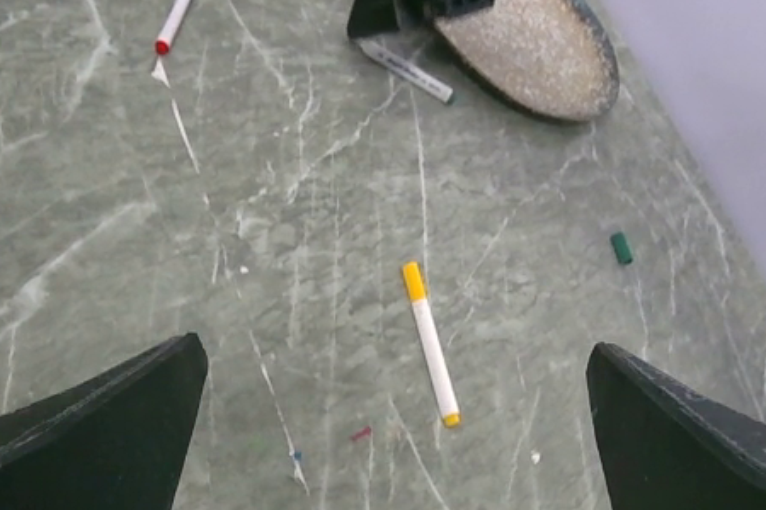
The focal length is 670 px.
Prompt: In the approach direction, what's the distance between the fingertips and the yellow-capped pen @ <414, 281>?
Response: 22.8 centimetres.

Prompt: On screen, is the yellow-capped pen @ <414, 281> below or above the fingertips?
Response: Above.

